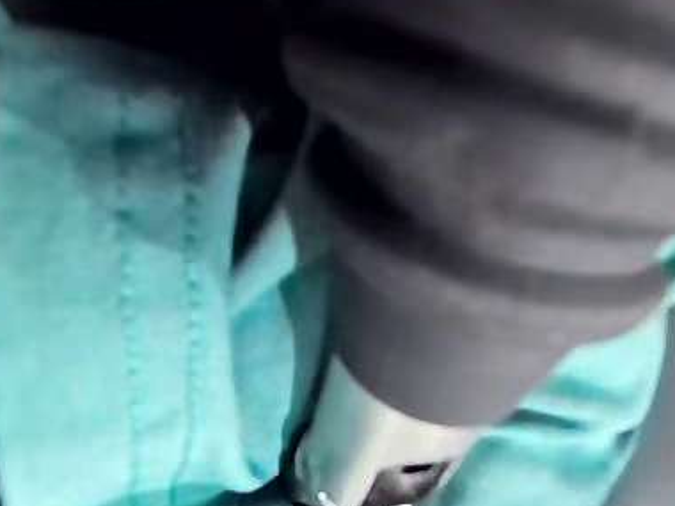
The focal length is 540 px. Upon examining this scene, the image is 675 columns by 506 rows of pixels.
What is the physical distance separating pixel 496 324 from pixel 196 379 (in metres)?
0.04

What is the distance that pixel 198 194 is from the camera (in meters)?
0.08

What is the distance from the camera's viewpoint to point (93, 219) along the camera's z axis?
0.07 m

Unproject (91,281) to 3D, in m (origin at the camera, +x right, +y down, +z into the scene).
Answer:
(-0.035, 0.004, 0.075)

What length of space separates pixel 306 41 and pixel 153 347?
0.04 metres

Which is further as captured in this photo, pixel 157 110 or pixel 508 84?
pixel 157 110

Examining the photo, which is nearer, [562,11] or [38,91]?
[562,11]

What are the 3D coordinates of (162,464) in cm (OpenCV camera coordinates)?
(-2.6, 3.1, 7.5)

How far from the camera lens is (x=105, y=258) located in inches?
2.95

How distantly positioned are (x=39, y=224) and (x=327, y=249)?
0.04 metres

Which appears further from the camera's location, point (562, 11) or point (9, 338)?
point (9, 338)

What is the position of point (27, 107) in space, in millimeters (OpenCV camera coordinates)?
(-44, -20, 75)

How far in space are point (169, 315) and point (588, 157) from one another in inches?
2.19

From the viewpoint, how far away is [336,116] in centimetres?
6.4

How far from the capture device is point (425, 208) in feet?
0.21

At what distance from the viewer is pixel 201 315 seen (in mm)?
76

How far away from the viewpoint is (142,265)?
0.07 meters

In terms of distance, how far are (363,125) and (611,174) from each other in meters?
0.03

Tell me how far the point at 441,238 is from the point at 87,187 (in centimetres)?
5.0

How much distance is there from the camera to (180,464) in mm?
75

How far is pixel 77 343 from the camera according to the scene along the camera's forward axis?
0.242ft
